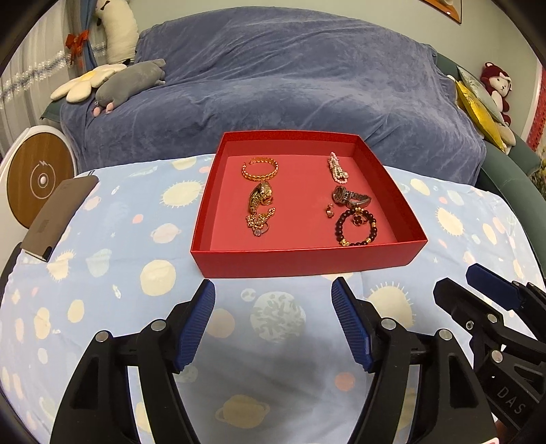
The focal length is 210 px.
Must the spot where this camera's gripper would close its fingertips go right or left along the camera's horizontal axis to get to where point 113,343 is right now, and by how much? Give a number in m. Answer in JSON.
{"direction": "left", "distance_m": 0.068}

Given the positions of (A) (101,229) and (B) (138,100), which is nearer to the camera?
(A) (101,229)

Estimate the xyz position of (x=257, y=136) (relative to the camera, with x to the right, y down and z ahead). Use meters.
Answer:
(-0.029, -0.157, 0.332)

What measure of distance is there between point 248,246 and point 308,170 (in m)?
0.172

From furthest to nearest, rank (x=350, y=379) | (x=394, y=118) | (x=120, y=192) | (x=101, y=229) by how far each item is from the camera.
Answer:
(x=394, y=118), (x=120, y=192), (x=101, y=229), (x=350, y=379)

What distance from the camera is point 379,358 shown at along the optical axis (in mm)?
60

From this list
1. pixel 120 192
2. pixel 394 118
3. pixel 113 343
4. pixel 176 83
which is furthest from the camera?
pixel 176 83

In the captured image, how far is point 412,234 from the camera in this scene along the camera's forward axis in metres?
0.209

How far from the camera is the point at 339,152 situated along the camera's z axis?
36.0 centimetres

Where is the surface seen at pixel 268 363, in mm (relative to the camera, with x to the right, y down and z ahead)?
(-5, 117, 157)

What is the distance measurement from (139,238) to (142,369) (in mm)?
231

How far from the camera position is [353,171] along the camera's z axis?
1.110 ft

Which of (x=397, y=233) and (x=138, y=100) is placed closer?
(x=397, y=233)

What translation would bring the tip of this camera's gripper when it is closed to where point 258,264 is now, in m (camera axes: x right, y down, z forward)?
(-0.014, -0.003, 0.060)

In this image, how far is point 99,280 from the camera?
0.192m

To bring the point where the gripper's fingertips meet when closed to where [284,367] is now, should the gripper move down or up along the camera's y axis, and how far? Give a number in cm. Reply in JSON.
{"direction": "down", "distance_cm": 8.5}

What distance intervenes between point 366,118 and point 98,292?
88.5cm

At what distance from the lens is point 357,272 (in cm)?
21.9

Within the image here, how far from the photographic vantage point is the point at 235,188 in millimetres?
302

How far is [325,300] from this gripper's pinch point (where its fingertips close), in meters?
0.092

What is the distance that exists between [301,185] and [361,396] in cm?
28.1

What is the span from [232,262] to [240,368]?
0.316 feet

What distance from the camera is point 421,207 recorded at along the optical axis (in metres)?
0.293

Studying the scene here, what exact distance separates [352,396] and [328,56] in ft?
4.101

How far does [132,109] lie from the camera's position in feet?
2.128

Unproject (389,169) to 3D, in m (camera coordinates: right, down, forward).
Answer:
(0.221, -0.115, 0.353)

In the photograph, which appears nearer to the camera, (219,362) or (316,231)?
(219,362)
